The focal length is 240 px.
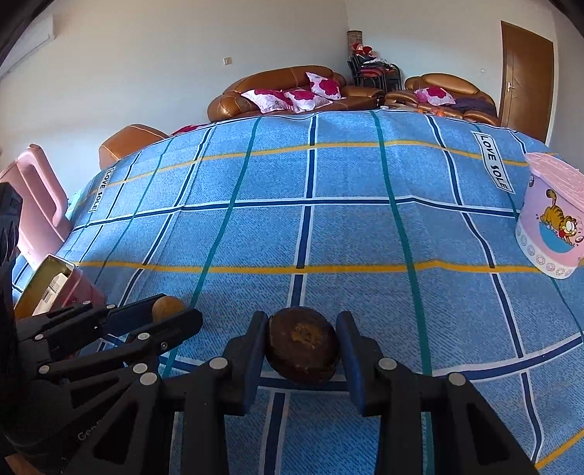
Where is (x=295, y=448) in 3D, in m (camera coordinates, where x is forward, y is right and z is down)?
(0.081, 0.001, 0.101)

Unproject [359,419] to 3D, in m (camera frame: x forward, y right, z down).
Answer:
(0.086, 0.032, 0.087)

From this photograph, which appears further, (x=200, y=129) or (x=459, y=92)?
(x=459, y=92)

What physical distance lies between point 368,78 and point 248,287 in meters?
3.81

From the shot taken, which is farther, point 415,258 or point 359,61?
point 359,61

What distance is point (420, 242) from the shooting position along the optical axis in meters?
0.16

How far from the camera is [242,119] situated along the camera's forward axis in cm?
31.1

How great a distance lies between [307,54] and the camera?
2626mm

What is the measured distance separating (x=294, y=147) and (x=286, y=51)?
3.17m

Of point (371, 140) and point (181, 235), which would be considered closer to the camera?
point (181, 235)

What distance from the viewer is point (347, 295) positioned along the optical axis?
14.4cm

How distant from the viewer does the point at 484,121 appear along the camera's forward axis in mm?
1843

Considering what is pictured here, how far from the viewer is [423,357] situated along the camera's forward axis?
0.339 ft

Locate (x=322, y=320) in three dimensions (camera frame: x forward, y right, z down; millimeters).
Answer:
(109, 15, 40)

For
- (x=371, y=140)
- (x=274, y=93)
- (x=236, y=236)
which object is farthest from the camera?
(x=274, y=93)

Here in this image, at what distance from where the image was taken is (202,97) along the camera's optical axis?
2.06 metres

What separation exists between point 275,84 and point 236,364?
2.82m

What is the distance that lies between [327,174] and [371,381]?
0.21 meters

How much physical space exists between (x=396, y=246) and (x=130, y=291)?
22.8 centimetres

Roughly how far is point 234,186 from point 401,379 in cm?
23.3

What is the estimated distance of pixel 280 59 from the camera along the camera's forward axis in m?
2.42

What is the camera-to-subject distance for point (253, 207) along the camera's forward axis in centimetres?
22.6

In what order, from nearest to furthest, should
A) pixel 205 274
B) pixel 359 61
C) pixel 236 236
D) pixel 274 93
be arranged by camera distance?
pixel 205 274, pixel 236 236, pixel 274 93, pixel 359 61
